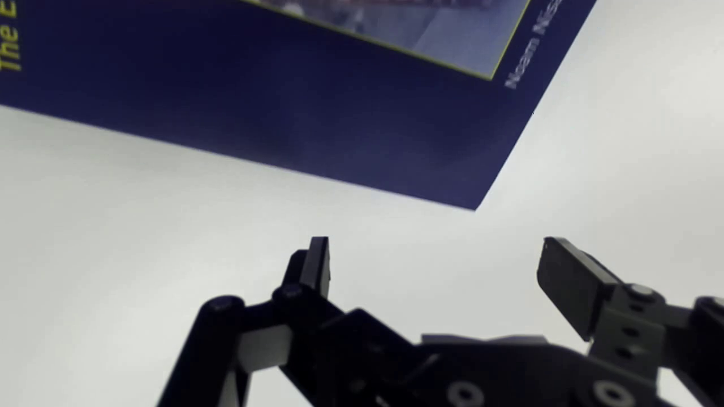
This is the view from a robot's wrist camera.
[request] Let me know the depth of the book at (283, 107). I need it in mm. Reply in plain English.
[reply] The distance between the lens and the book at (283, 107) is 167 millimetres.
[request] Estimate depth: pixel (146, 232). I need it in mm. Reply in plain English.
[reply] Pixel (146, 232) has a depth from the camera of 212 millimetres.
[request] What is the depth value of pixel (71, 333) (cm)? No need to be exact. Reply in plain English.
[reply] Looking through the camera, pixel (71, 333) is about 25 centimetres away.
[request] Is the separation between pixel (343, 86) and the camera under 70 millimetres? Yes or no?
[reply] No
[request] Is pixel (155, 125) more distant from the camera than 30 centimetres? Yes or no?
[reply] No
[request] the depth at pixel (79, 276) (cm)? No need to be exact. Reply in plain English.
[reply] The depth of pixel (79, 276) is 22 centimetres.
